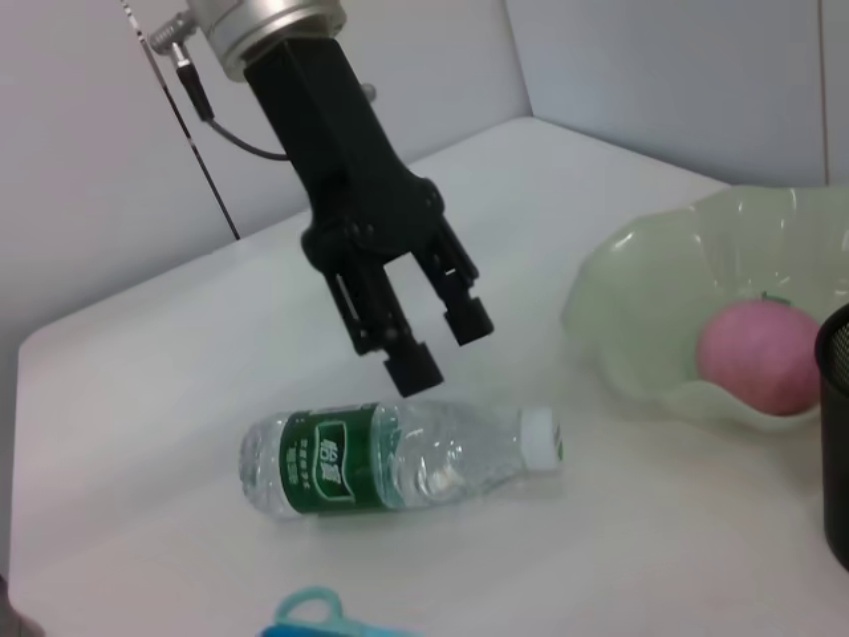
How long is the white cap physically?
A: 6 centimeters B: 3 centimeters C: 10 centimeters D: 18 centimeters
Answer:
B
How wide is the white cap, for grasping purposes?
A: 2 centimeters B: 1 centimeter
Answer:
A
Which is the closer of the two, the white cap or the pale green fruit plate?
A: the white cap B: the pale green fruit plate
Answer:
A
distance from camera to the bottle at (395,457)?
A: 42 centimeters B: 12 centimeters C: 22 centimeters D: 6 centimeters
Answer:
A
